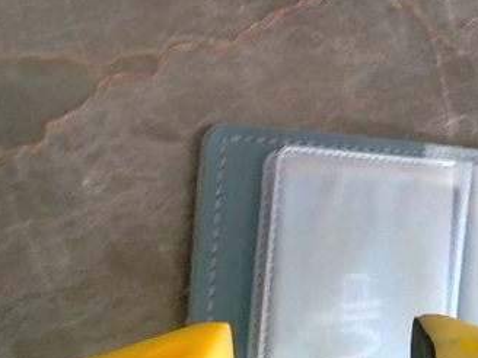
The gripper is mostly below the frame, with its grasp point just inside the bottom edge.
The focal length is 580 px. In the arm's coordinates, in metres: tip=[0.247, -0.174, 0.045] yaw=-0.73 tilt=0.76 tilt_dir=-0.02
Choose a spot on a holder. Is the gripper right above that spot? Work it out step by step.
Holder: pixel (226, 223)
Spot straight below the gripper: (238, 306)
Error right in the image: about -0.002 m
Error up in the image: about 0.017 m
Image right, in the arm's axes = (cos(yaw), sin(yaw)) = (cos(-0.73), sin(-0.73)) = (0.745, -0.667)
Image up, in the arm's axes = (-sin(yaw), cos(yaw)) = (0.667, 0.745)
Move = error right * image right + error up * image up = -0.002 * (0.745, -0.667) + 0.017 * (0.667, 0.745) = (0.010, 0.014) m
New position = tip + move = (0.247, -0.174) + (0.010, 0.014) = (0.257, -0.160) m
Distance to move = sqrt(0.010^2 + 0.014^2) = 0.017 m
Lined up (within 0.02 m)? 0.017 < 0.02, so yes
